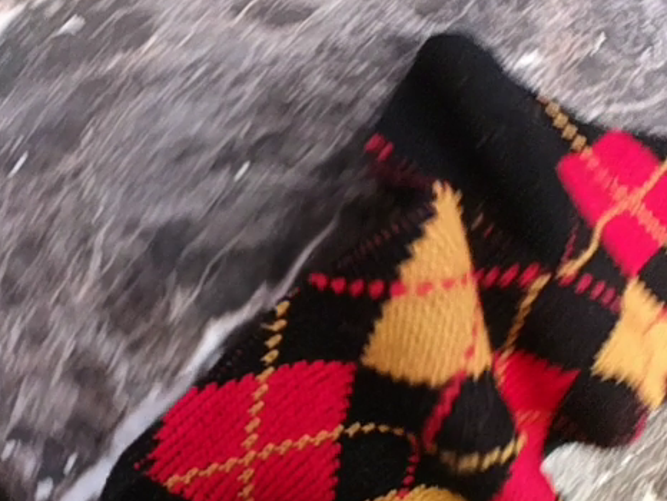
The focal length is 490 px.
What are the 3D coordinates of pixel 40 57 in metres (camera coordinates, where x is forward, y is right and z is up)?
(0.095, -0.067, 0.046)

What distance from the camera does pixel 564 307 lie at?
0.093 m

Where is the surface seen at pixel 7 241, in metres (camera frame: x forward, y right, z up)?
(0.089, -0.069, 0.003)

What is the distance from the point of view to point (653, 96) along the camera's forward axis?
4.92 inches

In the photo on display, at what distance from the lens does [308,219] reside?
0.101 metres

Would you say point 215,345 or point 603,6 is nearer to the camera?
point 215,345

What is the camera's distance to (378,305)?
0.087 m

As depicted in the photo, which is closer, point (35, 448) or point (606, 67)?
point (35, 448)

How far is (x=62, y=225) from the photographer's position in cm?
9.2

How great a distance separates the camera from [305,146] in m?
0.103

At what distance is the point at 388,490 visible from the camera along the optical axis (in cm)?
8.8

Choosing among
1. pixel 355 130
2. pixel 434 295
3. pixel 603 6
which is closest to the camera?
pixel 434 295

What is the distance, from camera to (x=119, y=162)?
0.096 metres

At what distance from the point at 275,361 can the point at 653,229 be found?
9.8 centimetres

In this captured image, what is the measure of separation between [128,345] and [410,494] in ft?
0.211

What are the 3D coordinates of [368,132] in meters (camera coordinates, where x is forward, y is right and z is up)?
(0.106, 0.008, 0.026)

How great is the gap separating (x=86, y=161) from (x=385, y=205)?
65 millimetres

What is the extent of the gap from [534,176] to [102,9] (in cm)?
10.6

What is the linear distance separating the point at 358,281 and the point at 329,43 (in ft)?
0.186

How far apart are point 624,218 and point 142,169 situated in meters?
0.111

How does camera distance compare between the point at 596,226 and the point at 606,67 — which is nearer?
the point at 596,226

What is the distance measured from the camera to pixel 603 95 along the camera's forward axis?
0.395 ft

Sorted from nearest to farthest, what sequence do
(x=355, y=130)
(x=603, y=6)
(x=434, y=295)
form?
(x=434, y=295) → (x=355, y=130) → (x=603, y=6)
